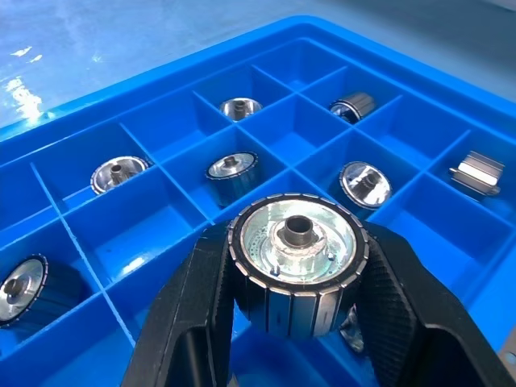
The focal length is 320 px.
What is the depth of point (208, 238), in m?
0.082
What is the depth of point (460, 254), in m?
0.170
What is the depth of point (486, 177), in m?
0.167
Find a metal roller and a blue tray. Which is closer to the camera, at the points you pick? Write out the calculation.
Metal roller: pixel (300, 249), depth ≈ 7.7 cm
Blue tray: pixel (126, 237), depth ≈ 18.0 cm
Comparison: 7.7 < 18.0
Closer to the camera: metal roller
